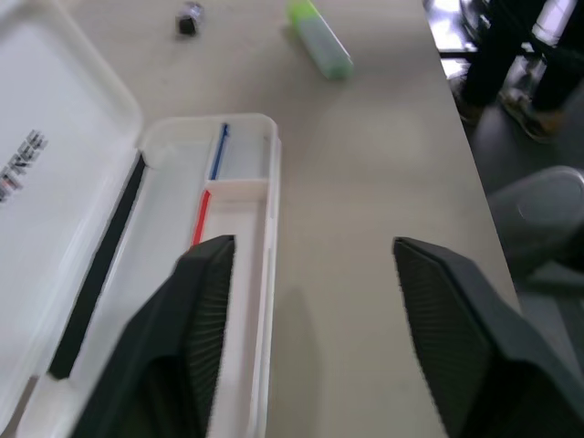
The estimated depth of the highlighter @ (x=320, y=39) from the camera is 30.1 cm.
Given the point at (x=176, y=39) and the point at (x=98, y=69), the farther one from the lens is the point at (x=176, y=39).
The camera's distance to the point at (x=168, y=171) comes out to 22.1 cm.
distance from the highlighter @ (x=320, y=39) to the point at (x=176, y=39) is roughly 14.6 cm
The distance from the camera to the point at (x=296, y=265) is 17.4 cm.
Between the point at (x=479, y=182) and the point at (x=296, y=265), the distance is 12.1 cm.
The point at (x=25, y=338) sits 14.1 cm from the camera.
